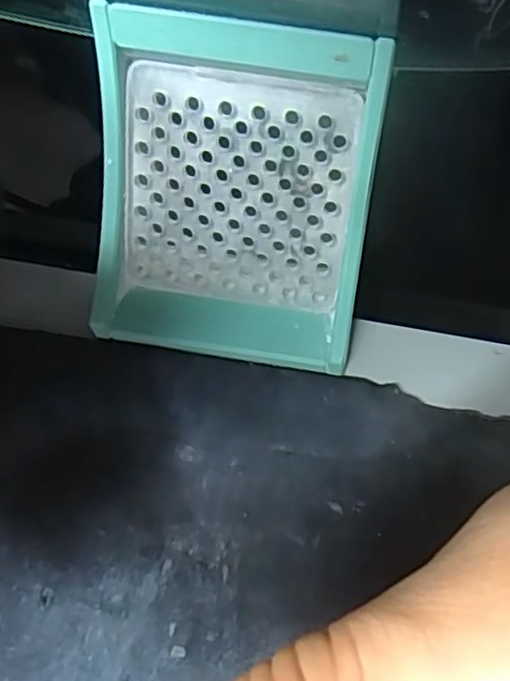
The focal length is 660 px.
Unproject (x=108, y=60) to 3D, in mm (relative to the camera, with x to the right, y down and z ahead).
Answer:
(-37, -72, 170)

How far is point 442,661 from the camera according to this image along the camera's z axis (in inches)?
2.62

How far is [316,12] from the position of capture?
168 millimetres

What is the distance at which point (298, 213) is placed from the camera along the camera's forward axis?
184 millimetres

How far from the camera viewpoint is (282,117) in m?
0.175

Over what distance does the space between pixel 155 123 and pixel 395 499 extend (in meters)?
0.121

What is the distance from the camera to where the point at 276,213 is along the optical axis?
18.6 centimetres

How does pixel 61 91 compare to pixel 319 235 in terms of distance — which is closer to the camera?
pixel 319 235

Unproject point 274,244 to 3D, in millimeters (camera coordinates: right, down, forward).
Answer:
(6, -28, 189)

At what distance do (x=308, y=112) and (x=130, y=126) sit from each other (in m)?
0.049

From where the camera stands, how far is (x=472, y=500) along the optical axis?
0.565 feet

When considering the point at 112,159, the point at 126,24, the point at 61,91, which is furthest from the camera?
the point at 61,91

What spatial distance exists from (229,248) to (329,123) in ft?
0.149

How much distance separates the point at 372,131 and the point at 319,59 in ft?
0.073

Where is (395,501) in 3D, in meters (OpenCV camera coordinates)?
(0.038, 0.043, 0.174)

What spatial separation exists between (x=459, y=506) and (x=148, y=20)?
0.482 ft

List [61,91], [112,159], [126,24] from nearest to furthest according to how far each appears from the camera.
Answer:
[126,24] → [112,159] → [61,91]

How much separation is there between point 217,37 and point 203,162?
3.4 cm

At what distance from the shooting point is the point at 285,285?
0.194 metres

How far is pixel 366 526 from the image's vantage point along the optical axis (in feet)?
0.564

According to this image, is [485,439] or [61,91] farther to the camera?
[61,91]

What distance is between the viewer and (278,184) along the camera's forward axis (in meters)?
0.182
